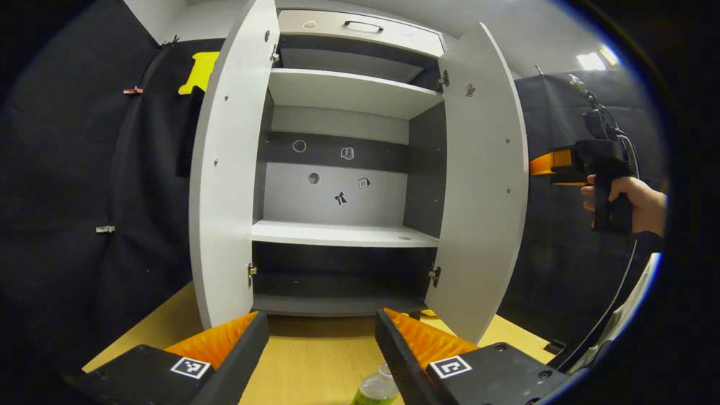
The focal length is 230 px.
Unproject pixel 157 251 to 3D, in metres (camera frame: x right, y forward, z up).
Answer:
(-0.858, 0.680, -0.244)

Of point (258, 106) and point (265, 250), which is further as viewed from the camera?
point (265, 250)

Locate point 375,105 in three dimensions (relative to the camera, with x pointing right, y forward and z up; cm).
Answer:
(6.3, 69.7, 36.2)

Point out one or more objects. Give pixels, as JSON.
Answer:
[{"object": "light wood-grain tabletop", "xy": [308, 382]}]

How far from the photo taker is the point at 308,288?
607 millimetres

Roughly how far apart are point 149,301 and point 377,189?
1.191m

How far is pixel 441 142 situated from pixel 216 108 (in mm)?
568

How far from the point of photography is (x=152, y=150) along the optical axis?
0.648 m

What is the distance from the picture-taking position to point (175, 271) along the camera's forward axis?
2.391 feet

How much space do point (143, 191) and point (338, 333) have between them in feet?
3.207

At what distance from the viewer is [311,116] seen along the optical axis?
73.2 cm

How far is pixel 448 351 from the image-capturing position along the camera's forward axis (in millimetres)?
86

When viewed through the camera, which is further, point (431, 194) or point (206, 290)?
point (431, 194)

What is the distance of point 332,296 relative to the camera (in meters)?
0.578

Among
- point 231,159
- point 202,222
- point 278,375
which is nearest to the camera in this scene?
point 202,222

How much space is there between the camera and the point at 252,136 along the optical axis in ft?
1.290

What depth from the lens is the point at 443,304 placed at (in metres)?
0.483

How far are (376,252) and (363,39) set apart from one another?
0.777m
